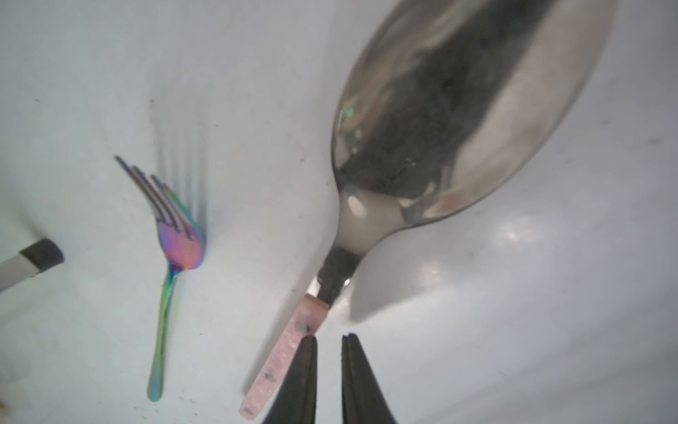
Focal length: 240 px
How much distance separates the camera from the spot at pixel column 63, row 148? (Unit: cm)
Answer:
~10.5 cm
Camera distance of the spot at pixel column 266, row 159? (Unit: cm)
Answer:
~8.1 cm
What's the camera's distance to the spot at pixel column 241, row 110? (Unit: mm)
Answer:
~77 mm
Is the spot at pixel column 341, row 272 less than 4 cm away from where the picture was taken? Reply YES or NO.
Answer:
NO
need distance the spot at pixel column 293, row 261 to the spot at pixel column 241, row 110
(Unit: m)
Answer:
~0.054 m
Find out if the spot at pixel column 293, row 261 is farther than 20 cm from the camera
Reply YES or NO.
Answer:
NO
